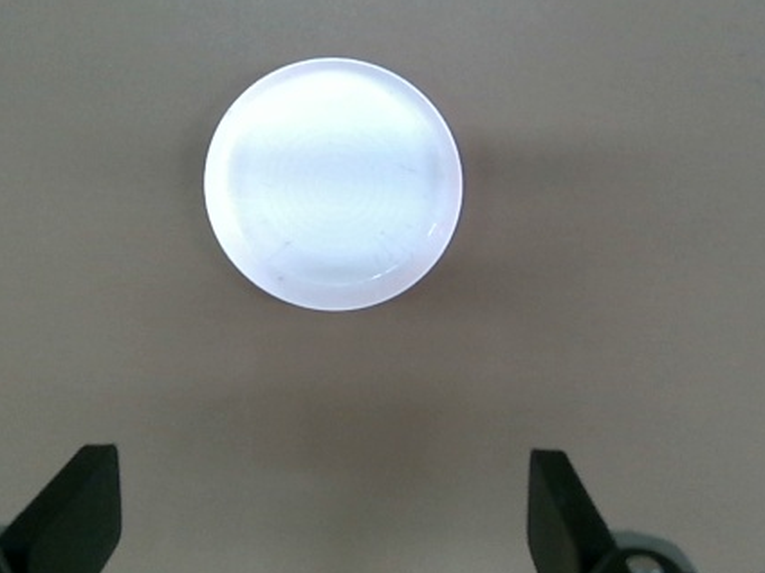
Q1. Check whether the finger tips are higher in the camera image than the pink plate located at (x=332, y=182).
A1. No.

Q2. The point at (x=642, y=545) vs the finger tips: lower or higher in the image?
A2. In the image, the point at (x=642, y=545) appears lower than the finger tips.

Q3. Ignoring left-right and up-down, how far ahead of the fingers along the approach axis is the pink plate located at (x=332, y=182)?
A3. The pink plate is 358mm ahead.

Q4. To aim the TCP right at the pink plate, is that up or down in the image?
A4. Should be up.

